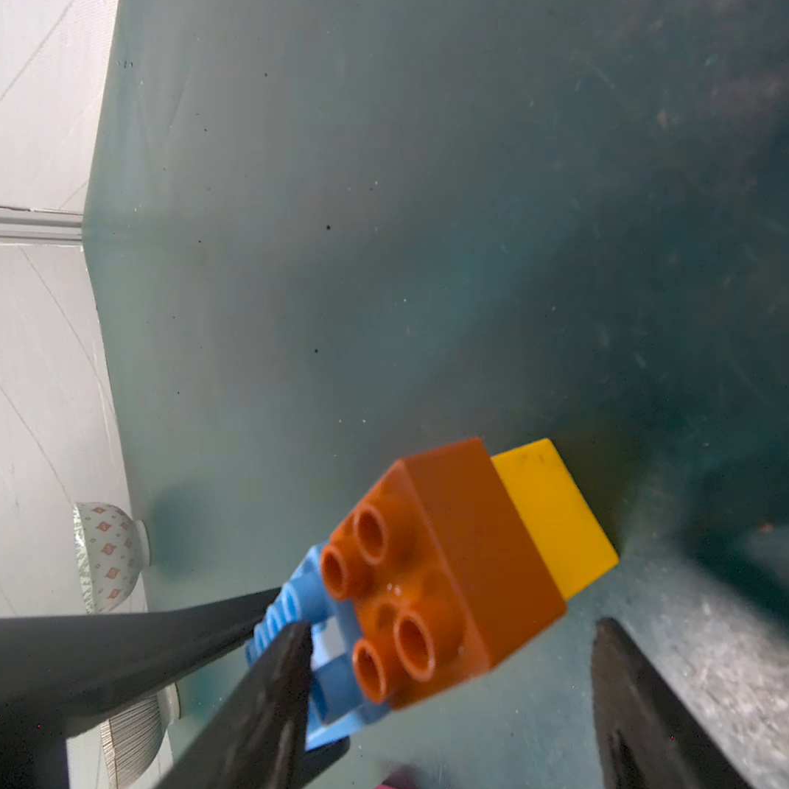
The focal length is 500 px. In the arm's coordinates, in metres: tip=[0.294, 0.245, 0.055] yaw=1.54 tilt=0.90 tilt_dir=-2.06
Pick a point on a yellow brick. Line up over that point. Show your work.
Yellow brick: pixel (554, 518)
Going straight down, the gripper lands at: (437, 654)
Offset right in the picture ≈ 0.001 m
Offset up in the picture ≈ 0.017 m
Picture right, in the arm's axes = (cos(yaw), sin(yaw)) = (cos(1.54), sin(1.54)) = (0.031, 1.000)
Picture up, in the arm's axes = (-sin(yaw), cos(yaw)) = (-1.000, 0.031)
Move = offset right × picture right + offset up × picture up = 0.001 × (0.031, 1.000) + 0.017 × (-1.000, 0.031) = (-0.017, 0.002) m
New position = tip + move = (0.294, 0.245) + (-0.017, 0.002) = (0.277, 0.247) m
Distance to move = √((-0.017)² + 0.002²) = 0.017 m
Lined up before moving (within 0.02 m)? 0.017 < 0.02, so yes
